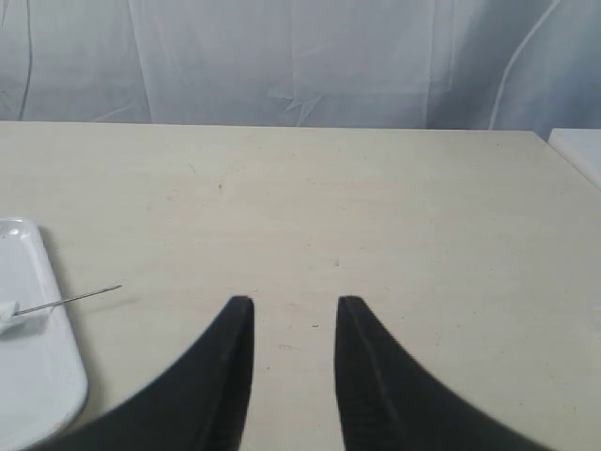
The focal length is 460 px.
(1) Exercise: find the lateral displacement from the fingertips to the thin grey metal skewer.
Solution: left 162mm
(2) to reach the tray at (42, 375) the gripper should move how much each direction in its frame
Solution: left 171mm, then down 145mm, then forward 156mm
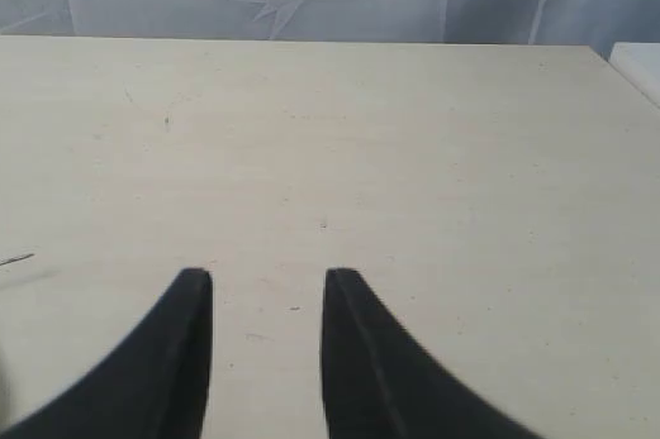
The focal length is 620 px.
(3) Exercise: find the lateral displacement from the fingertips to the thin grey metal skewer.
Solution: left 162mm
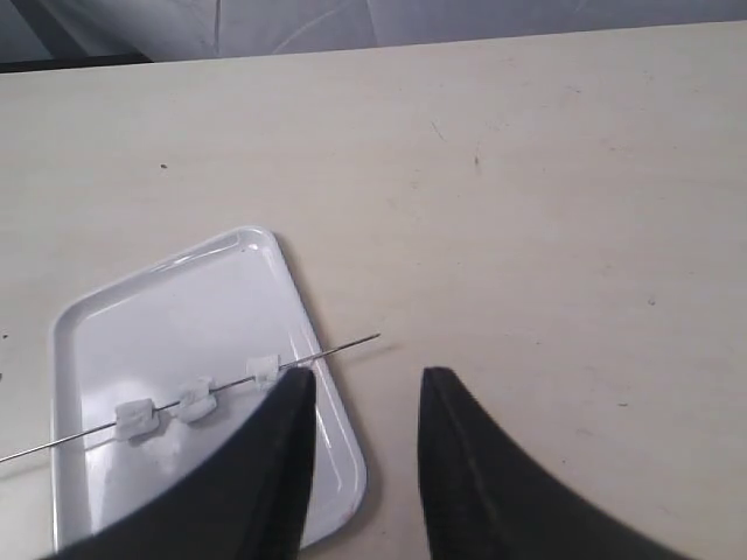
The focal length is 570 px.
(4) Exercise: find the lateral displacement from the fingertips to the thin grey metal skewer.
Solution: left 17mm
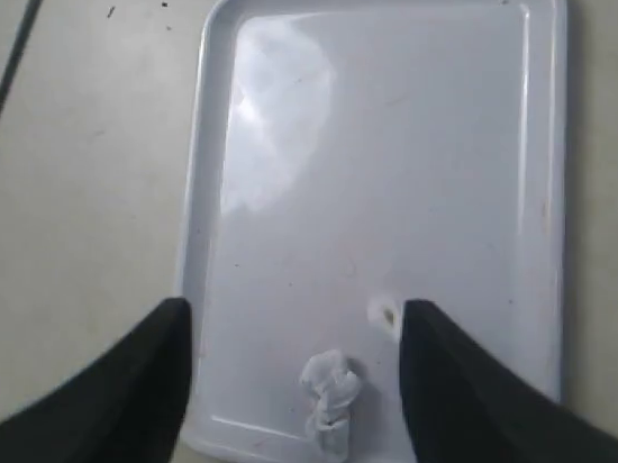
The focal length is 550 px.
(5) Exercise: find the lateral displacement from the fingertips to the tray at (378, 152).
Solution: right 43mm
